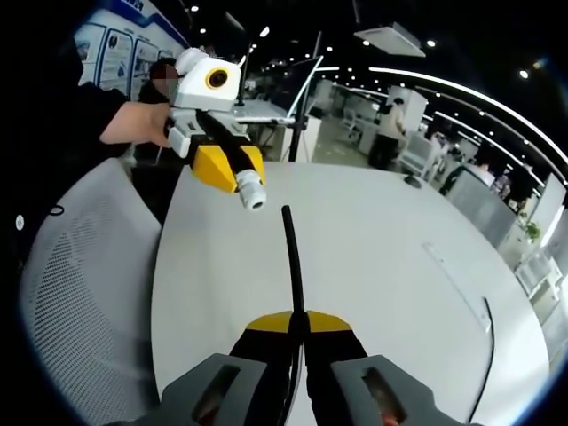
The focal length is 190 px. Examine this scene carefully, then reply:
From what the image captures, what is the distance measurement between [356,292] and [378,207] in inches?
12.37

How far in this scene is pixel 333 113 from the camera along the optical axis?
15.828 feet

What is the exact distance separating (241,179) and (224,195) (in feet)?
0.96

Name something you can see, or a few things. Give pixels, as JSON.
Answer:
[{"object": "cable gland", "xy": [251, 189]}]

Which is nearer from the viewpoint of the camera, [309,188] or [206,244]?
[206,244]

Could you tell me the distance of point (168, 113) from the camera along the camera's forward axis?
0.500ft

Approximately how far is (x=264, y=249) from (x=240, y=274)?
0.06 meters

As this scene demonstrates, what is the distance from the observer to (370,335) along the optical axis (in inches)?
8.31

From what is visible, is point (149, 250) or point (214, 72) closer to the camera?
point (214, 72)

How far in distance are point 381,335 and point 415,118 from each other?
6.22m

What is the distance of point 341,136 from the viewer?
4396 mm

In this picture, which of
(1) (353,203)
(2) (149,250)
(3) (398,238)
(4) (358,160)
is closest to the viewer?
(2) (149,250)

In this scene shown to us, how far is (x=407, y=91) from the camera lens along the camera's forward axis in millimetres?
3863

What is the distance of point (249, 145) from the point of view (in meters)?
0.18

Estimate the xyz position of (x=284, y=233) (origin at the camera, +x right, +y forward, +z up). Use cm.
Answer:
(-1.4, 34.7, -2.5)

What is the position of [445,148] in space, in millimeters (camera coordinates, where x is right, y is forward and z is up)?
(2841, 2404, 1321)

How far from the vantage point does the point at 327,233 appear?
0.37 meters

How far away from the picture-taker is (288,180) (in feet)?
1.71
